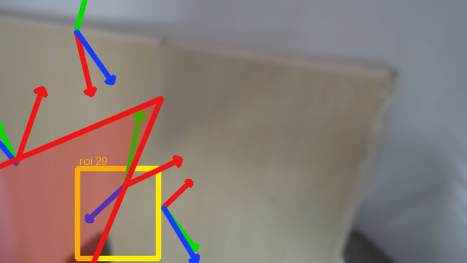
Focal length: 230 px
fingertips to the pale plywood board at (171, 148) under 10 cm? Yep.
